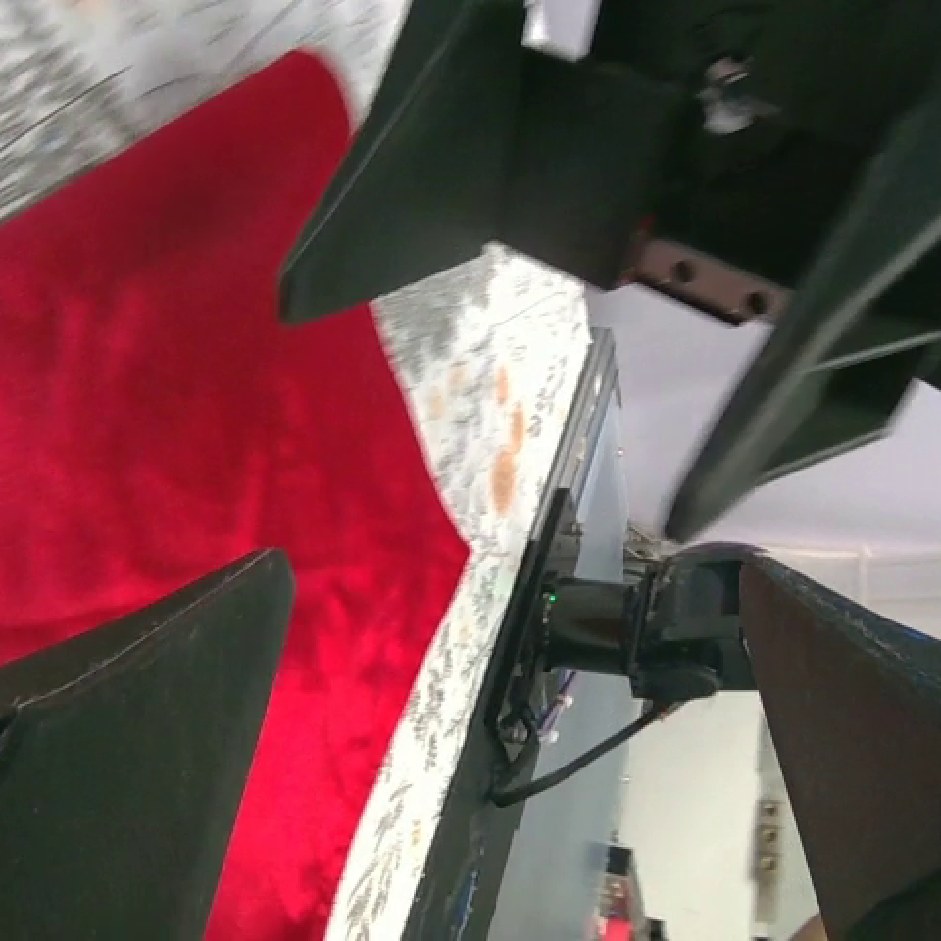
**Is the plain red cloth napkin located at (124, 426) less than 24 cm away from the gripper tips or not?**
Yes

